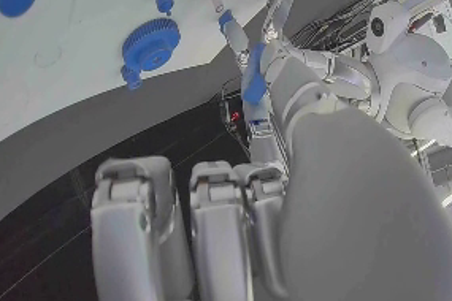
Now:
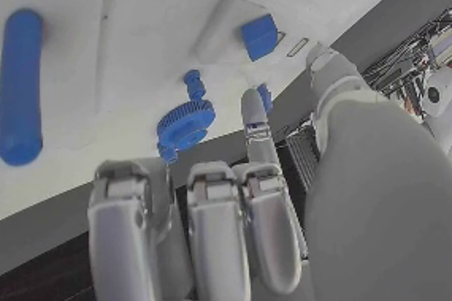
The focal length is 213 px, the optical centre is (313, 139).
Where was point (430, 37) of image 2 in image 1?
out of view
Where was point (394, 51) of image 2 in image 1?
[359, 1]
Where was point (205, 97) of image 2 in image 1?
[171, 13]
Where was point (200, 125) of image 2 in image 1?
[164, 45]
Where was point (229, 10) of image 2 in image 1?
out of view
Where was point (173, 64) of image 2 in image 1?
out of view
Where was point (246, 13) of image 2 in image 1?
out of view
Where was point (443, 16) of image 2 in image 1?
out of view
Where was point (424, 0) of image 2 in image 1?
out of view
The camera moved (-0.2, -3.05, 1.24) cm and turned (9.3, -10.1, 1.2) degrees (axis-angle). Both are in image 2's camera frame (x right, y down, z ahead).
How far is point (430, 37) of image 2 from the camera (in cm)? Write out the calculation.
Same point in image 1: out of view, so can't triangulate
Estimated depth ≈ 49.4 cm
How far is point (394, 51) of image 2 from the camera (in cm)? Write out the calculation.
Same point in image 1: (359, 1)
Lens distortion: too large to triangulate
Estimated depth ≈ 50.5 cm
